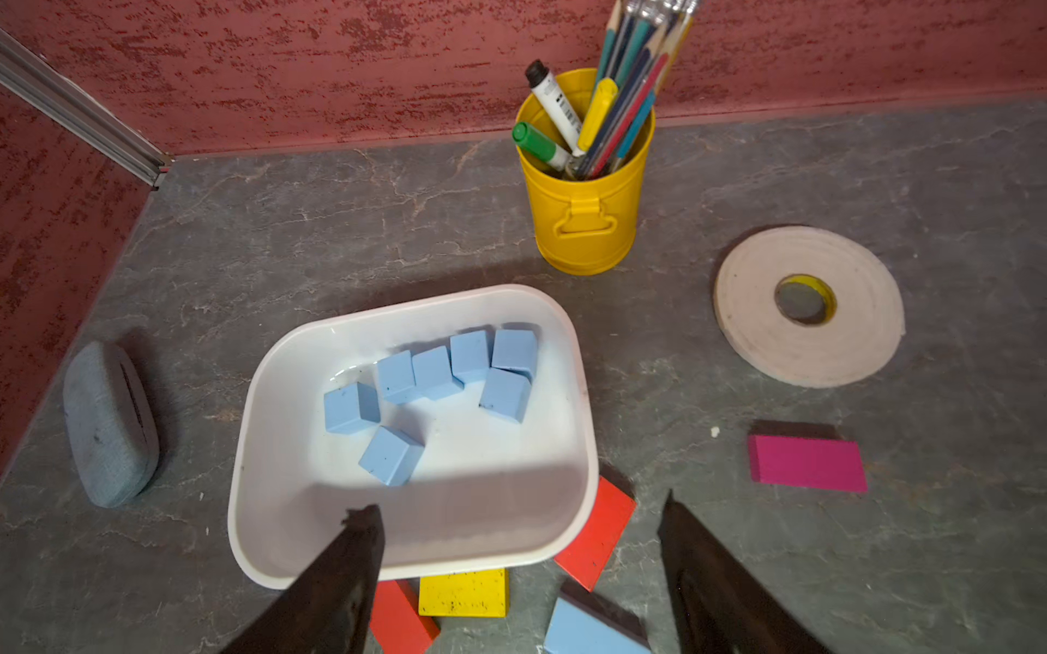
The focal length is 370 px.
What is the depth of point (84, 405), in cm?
33.3
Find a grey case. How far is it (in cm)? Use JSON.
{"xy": [107, 424], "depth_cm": 31.9}
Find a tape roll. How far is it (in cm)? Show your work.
Location: (807, 306)
Edges: (773, 378), (844, 237)
Apparent size = sqrt((844 - 773)**2 + (378 - 237)**2) = 158 px
Real size ~ 12.5 cm
Depth = focal length * real size / apparent size = 370 * 12.5 / 158 = 29.3 cm
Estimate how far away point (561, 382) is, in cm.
29.2
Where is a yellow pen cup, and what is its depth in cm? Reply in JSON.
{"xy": [587, 226], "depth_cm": 26.4}
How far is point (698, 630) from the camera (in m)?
0.08
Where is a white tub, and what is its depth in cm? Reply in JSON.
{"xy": [584, 407], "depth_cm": 22.4}
